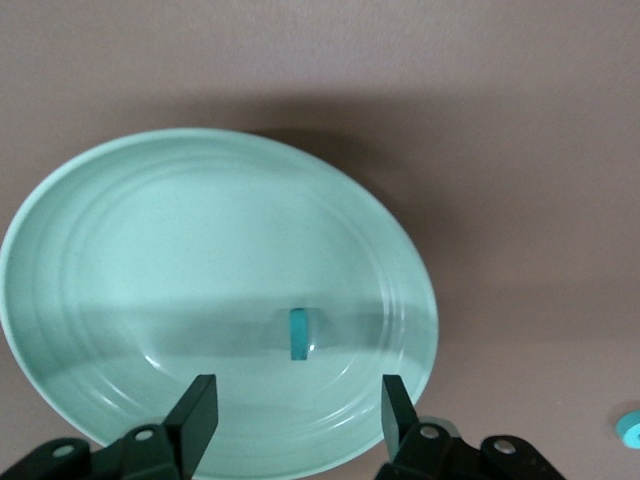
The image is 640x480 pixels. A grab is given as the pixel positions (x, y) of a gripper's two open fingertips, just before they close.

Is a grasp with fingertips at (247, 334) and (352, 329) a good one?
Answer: Yes

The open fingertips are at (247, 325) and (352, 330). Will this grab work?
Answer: Yes

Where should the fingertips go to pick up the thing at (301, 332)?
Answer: [[270, 332], [329, 331]]

